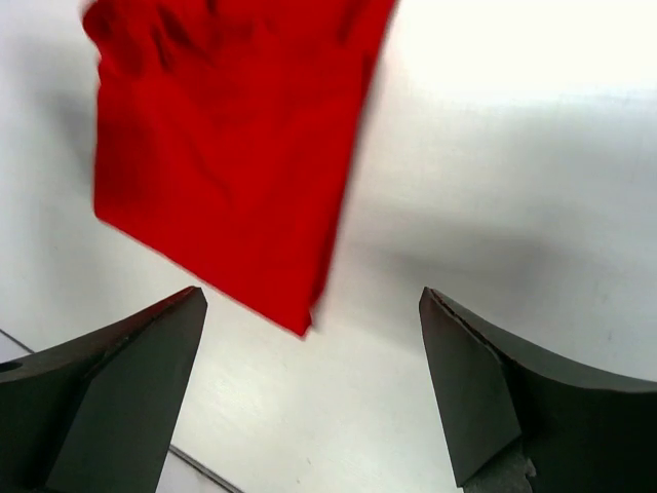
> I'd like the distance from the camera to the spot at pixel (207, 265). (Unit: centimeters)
33.0 cm
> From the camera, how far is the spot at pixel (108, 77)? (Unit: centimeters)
30.9 cm
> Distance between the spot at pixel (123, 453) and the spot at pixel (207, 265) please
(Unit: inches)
9.7 in
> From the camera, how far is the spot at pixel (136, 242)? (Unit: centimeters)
38.6 cm
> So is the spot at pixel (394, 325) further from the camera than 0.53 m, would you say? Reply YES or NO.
NO
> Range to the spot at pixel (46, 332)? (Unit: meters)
0.554 m
